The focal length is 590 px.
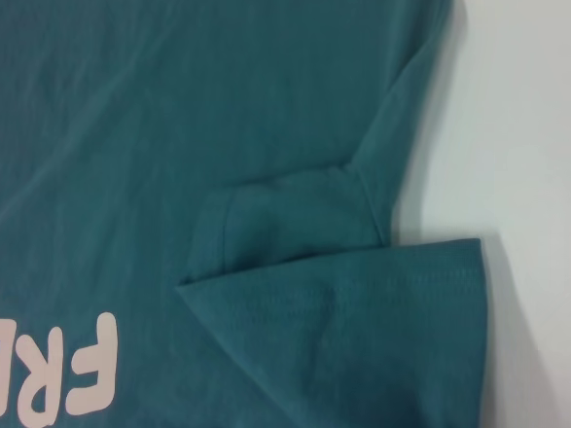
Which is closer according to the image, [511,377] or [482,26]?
[511,377]

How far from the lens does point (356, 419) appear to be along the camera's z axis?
0.728 ft

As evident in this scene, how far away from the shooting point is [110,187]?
32.7 cm

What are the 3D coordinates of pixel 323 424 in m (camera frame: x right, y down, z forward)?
(0.014, 0.080, 0.226)

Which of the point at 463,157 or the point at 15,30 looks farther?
the point at 15,30

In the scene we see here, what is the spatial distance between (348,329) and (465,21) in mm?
138

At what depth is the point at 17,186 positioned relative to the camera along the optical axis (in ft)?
1.199

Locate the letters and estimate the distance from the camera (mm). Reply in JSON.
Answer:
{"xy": [54, 375], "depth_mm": 310}

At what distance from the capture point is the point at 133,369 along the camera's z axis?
0.286m

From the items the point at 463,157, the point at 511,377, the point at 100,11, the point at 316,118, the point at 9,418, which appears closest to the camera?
the point at 511,377

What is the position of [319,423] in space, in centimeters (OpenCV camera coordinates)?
(1.3, 8.0, 22.6)

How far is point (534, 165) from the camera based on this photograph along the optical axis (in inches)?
8.75

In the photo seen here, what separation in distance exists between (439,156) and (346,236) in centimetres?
5.0

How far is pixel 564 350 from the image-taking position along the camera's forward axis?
20.2 centimetres

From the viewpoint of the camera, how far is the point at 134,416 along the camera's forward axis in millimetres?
278

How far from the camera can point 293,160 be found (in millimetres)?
274

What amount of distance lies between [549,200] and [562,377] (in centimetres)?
6.3

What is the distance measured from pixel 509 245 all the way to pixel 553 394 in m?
0.053
